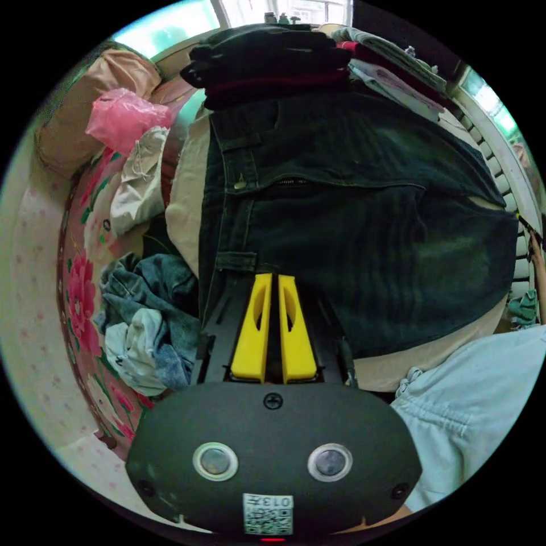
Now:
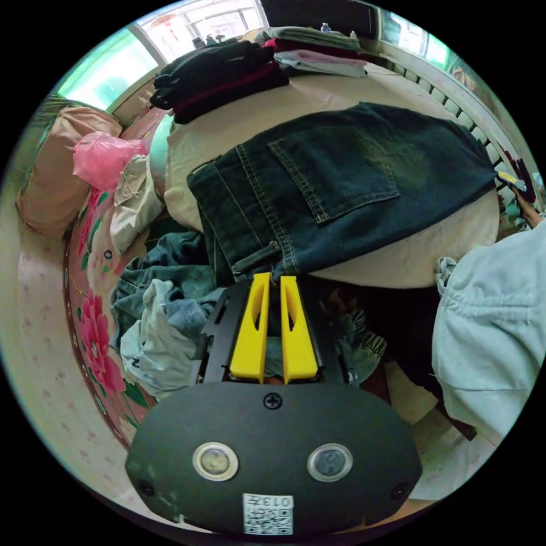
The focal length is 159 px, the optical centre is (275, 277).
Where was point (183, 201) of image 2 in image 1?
[185, 229]
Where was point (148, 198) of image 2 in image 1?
[152, 194]
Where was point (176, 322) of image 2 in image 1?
[162, 379]
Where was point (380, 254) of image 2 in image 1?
[359, 362]
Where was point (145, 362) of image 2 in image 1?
[127, 365]
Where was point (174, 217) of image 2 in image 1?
[172, 241]
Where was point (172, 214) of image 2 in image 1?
[171, 237]
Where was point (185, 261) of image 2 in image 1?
[175, 303]
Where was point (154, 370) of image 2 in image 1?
[135, 373]
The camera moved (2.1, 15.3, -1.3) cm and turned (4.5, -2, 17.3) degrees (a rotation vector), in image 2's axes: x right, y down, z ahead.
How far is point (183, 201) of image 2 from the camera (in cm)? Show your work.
In image 1: (185, 229)
Lens distortion: too large to triangulate
Estimated depth ≈ 29.8 cm
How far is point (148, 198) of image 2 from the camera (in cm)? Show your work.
In image 1: (152, 194)
Lens distortion: too large to triangulate
Estimated depth ≈ 36.4 cm
